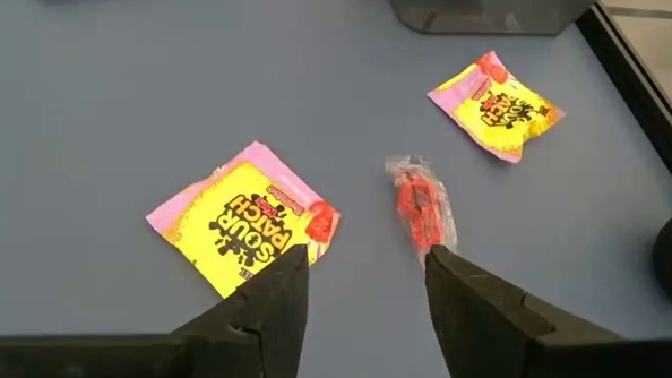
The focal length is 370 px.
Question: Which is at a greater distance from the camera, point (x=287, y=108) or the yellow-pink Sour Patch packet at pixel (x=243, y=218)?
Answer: Point (x=287, y=108)

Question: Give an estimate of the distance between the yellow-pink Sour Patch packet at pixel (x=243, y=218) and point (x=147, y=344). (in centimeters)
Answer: 16.5 centimetres

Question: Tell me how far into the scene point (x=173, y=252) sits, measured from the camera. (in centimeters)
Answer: 18.7 centimetres

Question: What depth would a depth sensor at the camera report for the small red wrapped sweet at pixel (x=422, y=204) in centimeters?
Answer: 21.6 centimetres

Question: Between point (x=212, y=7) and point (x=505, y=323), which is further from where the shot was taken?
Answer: Point (x=212, y=7)

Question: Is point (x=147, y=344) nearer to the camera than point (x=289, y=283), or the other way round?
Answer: Point (x=147, y=344)

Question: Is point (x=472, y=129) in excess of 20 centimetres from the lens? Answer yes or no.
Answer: Yes

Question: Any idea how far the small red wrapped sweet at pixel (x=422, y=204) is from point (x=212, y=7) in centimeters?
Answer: 21.1 centimetres

